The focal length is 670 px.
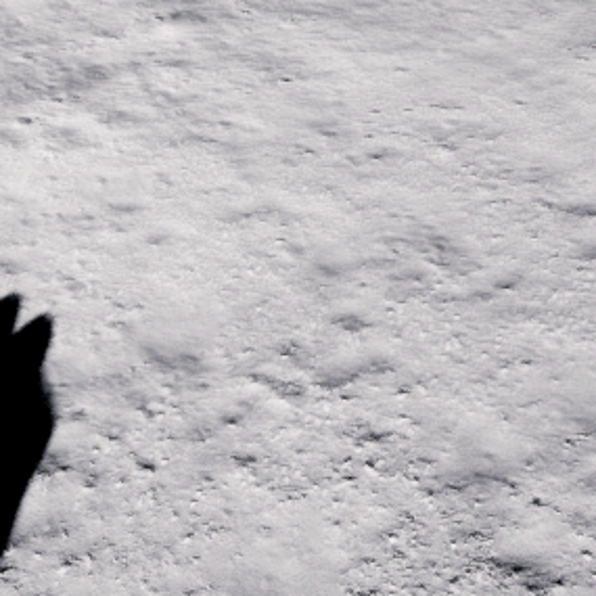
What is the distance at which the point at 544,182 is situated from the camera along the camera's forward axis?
10.8 meters

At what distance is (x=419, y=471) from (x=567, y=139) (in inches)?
283

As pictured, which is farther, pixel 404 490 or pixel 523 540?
pixel 404 490

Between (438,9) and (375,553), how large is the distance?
44.2 feet

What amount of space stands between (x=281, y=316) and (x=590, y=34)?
10.1 m

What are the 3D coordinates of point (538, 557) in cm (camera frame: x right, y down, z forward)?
(244, 260, 660)

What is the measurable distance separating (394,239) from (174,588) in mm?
5845

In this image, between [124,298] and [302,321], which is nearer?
[302,321]

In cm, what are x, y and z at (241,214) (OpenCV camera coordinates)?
(-90, -147, 1172)

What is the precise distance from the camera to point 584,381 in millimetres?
7887

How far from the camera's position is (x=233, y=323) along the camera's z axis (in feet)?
32.7

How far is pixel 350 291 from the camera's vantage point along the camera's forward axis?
391 inches

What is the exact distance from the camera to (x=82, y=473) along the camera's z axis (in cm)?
862

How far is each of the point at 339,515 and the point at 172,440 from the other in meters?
2.44

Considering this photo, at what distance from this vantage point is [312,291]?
397 inches

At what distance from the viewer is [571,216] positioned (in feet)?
33.0

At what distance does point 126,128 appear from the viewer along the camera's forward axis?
1406cm

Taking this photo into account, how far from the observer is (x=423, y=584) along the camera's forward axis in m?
6.70

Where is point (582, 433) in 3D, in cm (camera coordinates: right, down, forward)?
(329, 156, 741)

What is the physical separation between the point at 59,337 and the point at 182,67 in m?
7.61

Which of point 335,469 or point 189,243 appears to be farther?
point 189,243

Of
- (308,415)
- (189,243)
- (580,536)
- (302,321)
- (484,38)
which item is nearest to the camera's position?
(580,536)

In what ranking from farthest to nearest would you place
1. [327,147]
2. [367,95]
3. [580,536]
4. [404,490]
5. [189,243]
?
[367,95]
[327,147]
[189,243]
[404,490]
[580,536]
